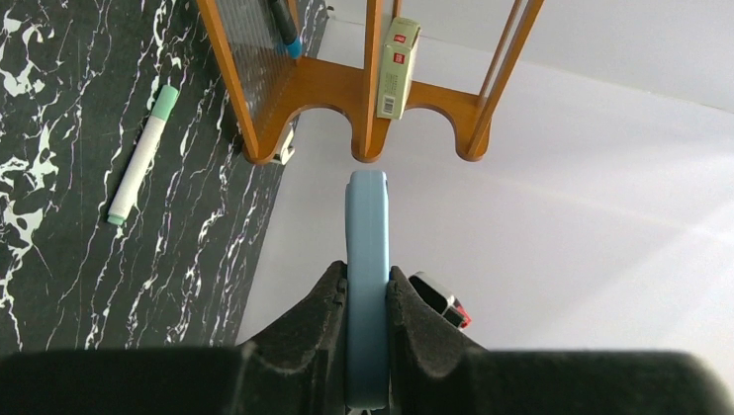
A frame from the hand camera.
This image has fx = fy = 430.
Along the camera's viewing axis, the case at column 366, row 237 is 12.8cm out.
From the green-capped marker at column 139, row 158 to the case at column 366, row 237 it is 28.3cm.
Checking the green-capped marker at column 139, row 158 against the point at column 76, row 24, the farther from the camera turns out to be the green-capped marker at column 139, row 158.
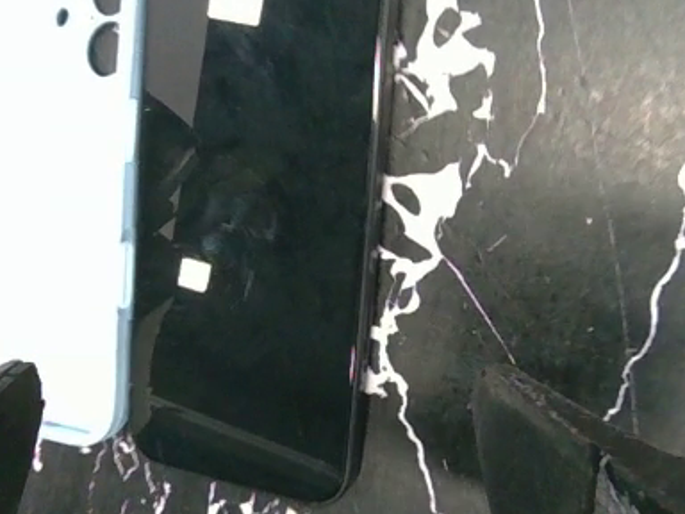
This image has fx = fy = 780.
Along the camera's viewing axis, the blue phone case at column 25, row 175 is 23.8cm out.
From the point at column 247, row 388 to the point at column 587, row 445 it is 12.3cm.
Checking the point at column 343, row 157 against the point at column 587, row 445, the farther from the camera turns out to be the point at column 343, row 157.
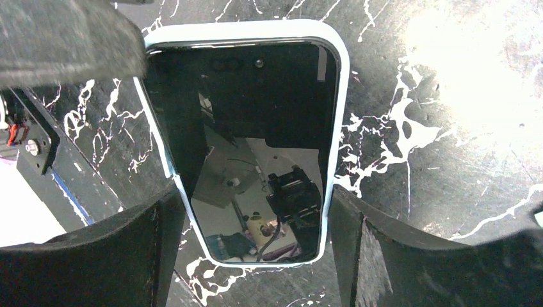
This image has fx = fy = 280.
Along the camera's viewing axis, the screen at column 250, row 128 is 10.9cm out.
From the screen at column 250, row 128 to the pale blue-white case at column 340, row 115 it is 3.5cm.
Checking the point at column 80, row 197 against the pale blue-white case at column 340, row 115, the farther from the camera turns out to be the point at column 80, row 197.
